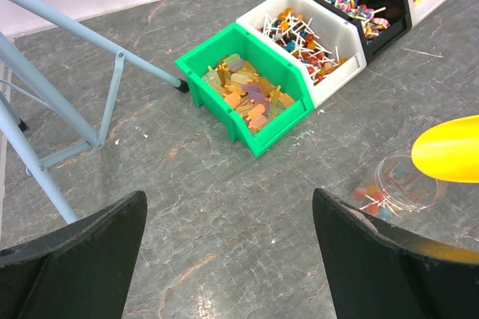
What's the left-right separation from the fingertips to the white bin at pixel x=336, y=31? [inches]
6.6 to the right
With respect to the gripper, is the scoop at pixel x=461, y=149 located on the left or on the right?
right
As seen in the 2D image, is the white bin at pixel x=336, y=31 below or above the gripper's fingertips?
Above
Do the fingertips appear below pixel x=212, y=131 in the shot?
Yes
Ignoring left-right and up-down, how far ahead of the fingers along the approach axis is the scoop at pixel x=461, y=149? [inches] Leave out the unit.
3.5
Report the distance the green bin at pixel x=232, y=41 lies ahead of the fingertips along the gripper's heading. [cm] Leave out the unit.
35.8
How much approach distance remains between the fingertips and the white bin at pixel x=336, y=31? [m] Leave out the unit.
0.360
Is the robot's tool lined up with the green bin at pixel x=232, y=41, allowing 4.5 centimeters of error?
No
